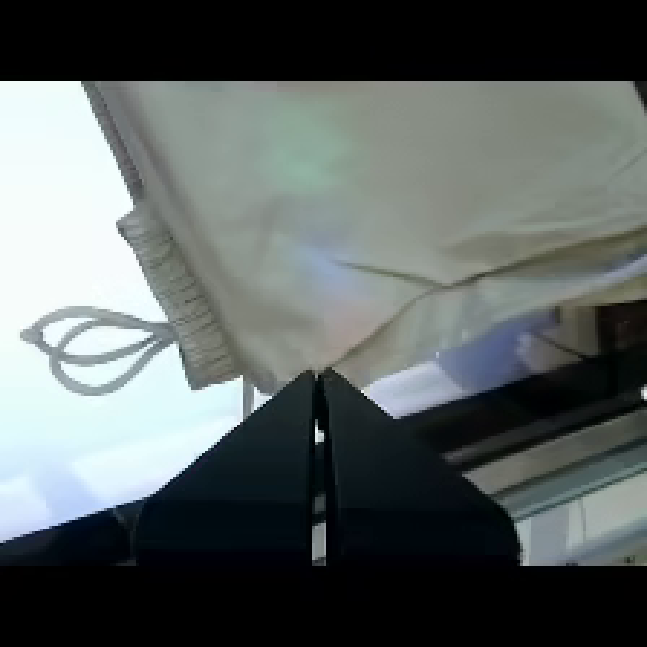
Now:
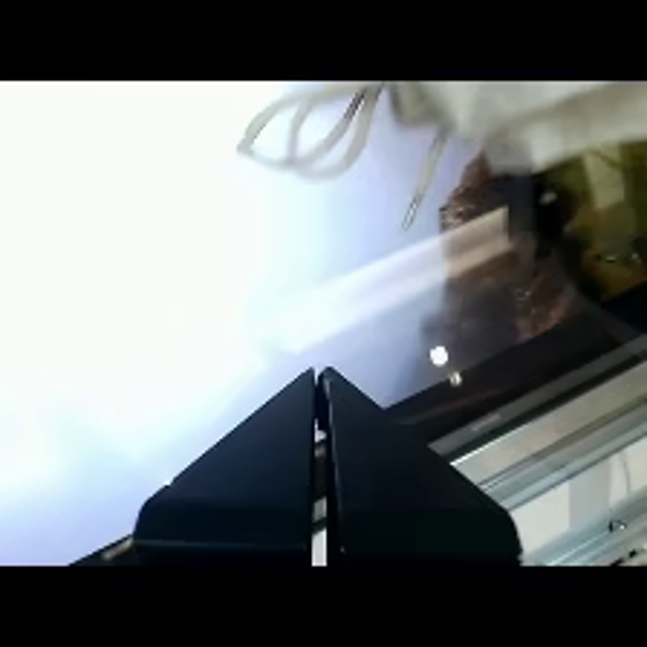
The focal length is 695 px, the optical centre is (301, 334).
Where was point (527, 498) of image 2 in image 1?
hidden
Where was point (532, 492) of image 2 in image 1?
hidden
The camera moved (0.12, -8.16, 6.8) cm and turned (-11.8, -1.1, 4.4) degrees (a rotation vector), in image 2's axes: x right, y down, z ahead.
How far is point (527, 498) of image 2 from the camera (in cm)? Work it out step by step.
Same point in image 1: hidden, so can't triangulate
Depth by eye ~ 45.5 cm
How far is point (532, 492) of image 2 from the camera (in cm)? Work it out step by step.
Same point in image 1: hidden, so can't triangulate
Depth by eye ~ 45.6 cm
